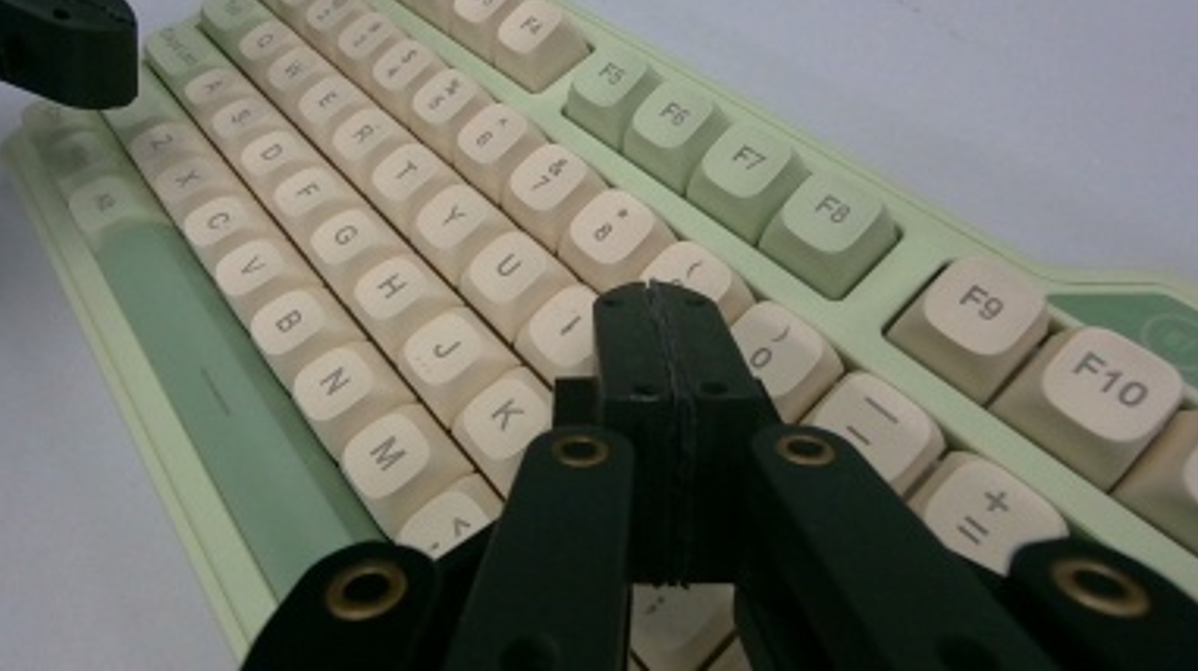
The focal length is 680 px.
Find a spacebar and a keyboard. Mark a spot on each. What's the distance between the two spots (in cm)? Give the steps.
Spacebar: pixel (296, 509), depth ≈ 11.4 cm
Keyboard: pixel (406, 158), depth ≈ 15.2 cm
Offset across the image ≈ 6.7 cm
Depth offset = 15.2 − 11.4 = 3.8 cm
Total distance = √(offset across the image² + depth offset²) = √(6.7² + 3.8²) = 7.7 cm
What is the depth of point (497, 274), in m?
0.131
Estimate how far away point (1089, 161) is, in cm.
16.3
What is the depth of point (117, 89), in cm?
14.6
